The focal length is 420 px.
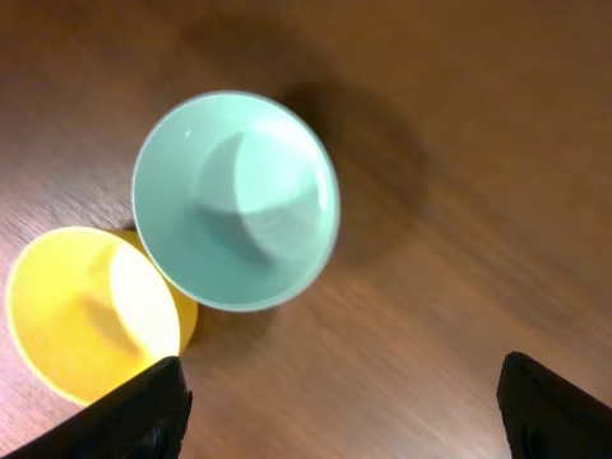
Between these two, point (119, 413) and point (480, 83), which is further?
point (480, 83)

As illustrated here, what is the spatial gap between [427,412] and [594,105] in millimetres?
227

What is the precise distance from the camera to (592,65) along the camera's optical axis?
8.91 inches

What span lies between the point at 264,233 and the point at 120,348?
148 mm

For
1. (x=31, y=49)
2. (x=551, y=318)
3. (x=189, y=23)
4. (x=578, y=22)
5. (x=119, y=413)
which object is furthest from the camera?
(x=31, y=49)

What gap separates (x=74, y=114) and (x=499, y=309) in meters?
0.328

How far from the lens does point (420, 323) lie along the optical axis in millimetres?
275

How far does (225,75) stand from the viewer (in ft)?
0.929

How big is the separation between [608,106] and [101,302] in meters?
0.372

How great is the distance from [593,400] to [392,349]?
225mm

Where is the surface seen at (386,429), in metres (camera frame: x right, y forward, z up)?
(0.059, 0.292, -0.144)

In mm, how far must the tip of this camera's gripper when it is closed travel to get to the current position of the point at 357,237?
186

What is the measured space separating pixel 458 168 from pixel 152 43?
222 millimetres

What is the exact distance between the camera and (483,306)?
0.262 m

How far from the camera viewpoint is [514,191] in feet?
0.811

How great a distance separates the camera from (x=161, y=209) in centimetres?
27.8

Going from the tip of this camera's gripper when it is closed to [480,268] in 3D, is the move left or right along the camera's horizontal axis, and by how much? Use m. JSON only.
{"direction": "right", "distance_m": 0.104}

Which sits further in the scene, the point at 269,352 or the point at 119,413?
the point at 269,352

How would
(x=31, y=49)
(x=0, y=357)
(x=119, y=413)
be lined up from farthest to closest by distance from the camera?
(x=0, y=357) → (x=31, y=49) → (x=119, y=413)

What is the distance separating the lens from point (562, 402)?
0.066 meters

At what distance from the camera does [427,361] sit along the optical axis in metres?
0.277

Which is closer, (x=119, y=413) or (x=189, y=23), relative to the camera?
(x=119, y=413)

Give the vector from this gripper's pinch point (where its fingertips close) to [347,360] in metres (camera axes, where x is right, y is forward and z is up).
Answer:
(0.021, 0.197, -0.059)

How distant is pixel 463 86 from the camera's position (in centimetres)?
24.6

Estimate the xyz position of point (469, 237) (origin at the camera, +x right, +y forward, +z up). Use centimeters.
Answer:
(10.6, 25.8, -0.5)

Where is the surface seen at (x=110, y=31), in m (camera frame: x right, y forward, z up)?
(-0.134, 0.299, 0.137)

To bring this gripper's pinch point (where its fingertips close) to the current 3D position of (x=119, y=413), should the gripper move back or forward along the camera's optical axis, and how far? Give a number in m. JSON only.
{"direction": "back", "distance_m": 0.023}
